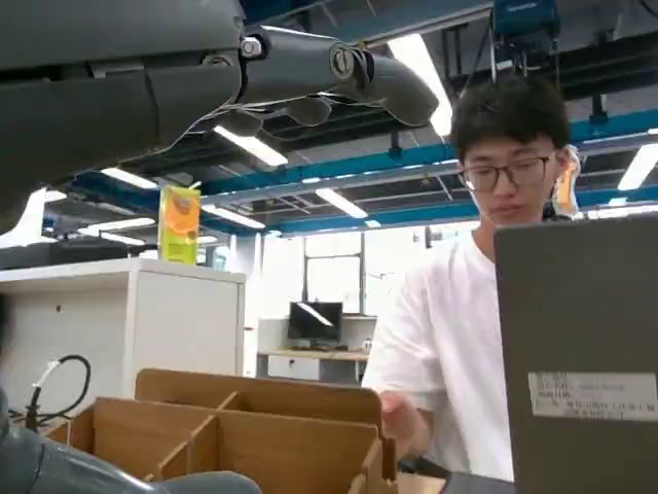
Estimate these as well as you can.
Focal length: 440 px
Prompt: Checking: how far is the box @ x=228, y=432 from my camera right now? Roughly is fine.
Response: Seen from the camera, the box @ x=228, y=432 lies at a depth of 261 mm.

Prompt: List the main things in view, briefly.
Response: Robotic parts, person, divided brown box, grey panel with a label, yellow and orange carton, white cabinet, monitor, ceiling lights

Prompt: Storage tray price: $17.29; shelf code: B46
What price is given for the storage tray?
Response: $17.29

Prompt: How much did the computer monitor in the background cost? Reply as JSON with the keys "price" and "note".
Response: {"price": null, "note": "The photo doesn't show what the monitor cost."}

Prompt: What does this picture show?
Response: A person in glasses and a white T-shirt stands in a bright indoor workspace behind a divided brown box, with dark grey robotic parts in the foreground.

